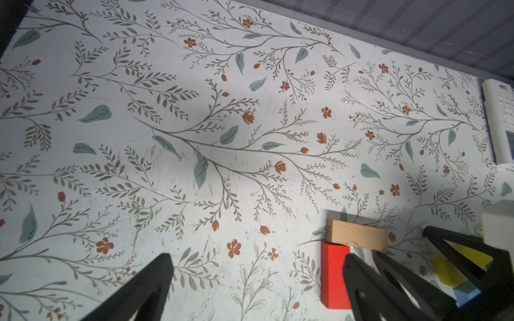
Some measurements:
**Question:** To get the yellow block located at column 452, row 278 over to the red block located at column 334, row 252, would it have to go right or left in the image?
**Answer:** left

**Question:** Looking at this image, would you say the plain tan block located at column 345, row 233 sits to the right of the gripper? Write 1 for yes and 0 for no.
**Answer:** 1

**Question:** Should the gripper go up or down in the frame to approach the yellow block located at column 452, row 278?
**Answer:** down

